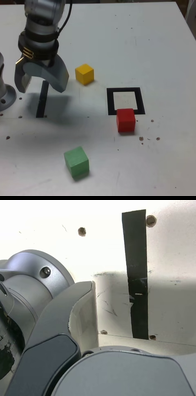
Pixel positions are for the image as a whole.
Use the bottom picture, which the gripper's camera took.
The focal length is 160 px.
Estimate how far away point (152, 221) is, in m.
0.13
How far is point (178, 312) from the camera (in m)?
0.17
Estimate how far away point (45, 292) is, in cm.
18.2
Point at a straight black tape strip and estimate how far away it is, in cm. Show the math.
Pixel: (137, 273)
Edge pixels: (127, 274), (147, 274)
Size in pixels = 147 - 127 = 20 px
Actual size ≈ 2.0 cm
Depth = focal length × actual size / size in pixels = 160 × 2.0 / 20 = 16.0 cm
